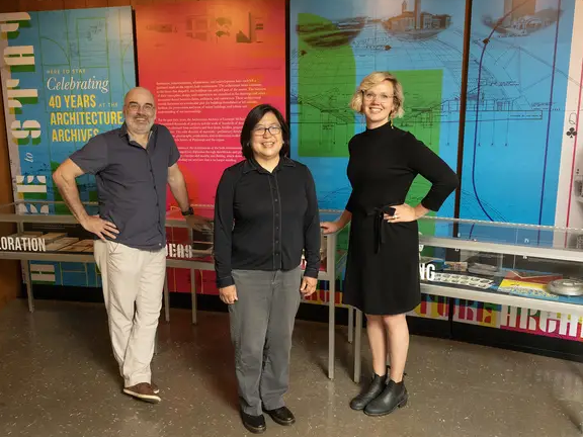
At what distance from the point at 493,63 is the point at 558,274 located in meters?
1.37

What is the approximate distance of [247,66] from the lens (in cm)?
379

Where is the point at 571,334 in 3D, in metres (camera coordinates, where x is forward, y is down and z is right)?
(3.32, 0.72, 1.74)

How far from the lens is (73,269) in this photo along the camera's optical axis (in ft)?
14.4

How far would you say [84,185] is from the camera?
4203 mm

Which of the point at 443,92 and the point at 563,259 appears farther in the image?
the point at 443,92

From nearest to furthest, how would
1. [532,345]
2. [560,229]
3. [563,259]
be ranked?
[563,259]
[560,229]
[532,345]

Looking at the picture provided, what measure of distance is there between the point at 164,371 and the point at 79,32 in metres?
2.61

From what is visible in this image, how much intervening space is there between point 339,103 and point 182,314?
2004 millimetres

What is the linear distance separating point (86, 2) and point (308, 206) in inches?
109

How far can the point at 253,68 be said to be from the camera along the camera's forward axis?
3.78m

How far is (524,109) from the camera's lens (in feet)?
10.6

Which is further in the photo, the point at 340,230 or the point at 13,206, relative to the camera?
the point at 13,206

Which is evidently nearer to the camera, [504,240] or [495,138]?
[504,240]

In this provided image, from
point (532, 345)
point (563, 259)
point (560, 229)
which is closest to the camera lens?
point (563, 259)

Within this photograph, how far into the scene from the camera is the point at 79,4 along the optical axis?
404 centimetres

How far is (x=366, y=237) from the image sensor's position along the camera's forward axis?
257cm

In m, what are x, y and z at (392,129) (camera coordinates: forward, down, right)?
(2.48, -0.41, 0.47)

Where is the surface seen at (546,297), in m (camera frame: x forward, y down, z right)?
(2.56, 0.38, 1.22)

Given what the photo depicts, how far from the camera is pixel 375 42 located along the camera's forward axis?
3492mm

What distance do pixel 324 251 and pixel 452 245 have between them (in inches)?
27.4

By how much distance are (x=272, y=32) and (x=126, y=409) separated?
2.57 meters

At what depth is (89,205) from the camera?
12.5 ft
